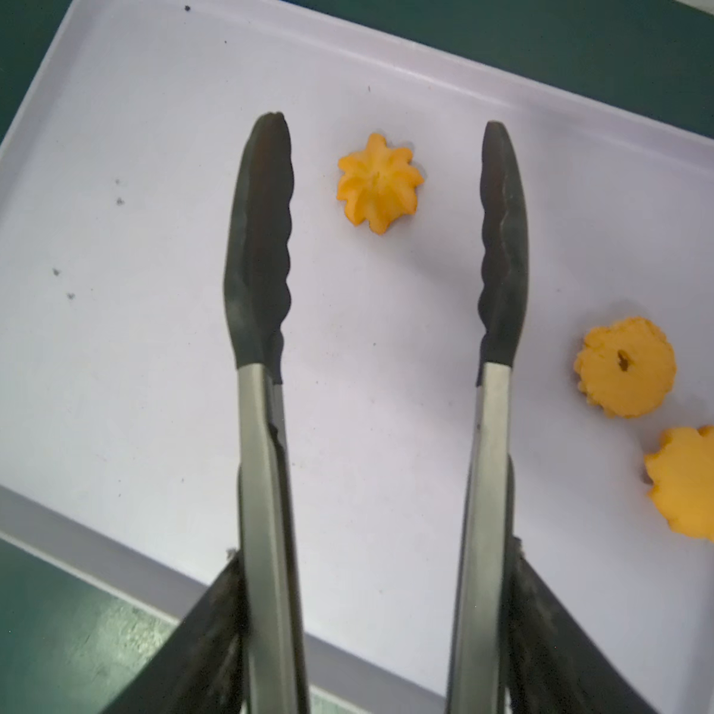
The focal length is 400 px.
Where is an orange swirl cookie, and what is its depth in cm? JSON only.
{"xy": [625, 360], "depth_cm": 18.1}
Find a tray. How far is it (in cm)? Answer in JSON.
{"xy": [54, 410], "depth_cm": 19.8}
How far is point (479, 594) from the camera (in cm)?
8.0
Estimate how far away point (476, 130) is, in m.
0.208
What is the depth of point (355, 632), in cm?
17.6
